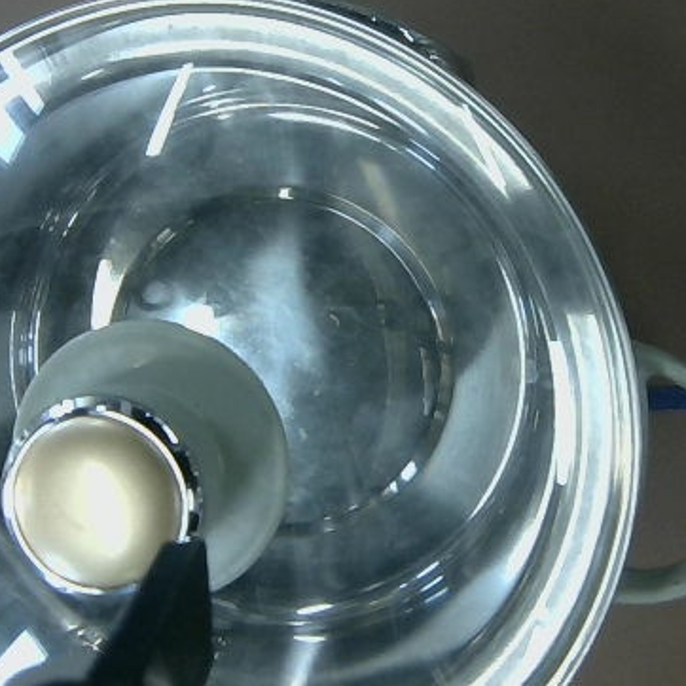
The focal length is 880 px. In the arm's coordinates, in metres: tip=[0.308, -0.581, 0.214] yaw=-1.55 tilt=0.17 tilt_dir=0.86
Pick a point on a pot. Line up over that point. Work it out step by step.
Pot: pixel (203, 264)
Going straight down, the gripper lands at: (492, 410)
Error right in the picture ≈ -0.107 m
Error up in the picture ≈ 0.050 m
Picture right, in the arm's axes = (cos(yaw), sin(yaw)) = (cos(-1.55), sin(-1.55)) = (0.021, -1.000)
Picture up, in the arm's axes = (-sin(yaw), cos(yaw)) = (1.000, 0.021)
Move = error right × picture right + error up × picture up = -0.107 × (0.021, -1.000) + 0.050 × (1.000, 0.021) = (0.048, 0.108) m
New position = tip + move = (0.308, -0.581) + (0.048, 0.108) = (0.356, -0.473) m
Distance to move = √(0.048² + 0.108²) = 0.118 m
Lined up to begin with (within 0.02 m)? 0.118 ≥ 0.02, so no
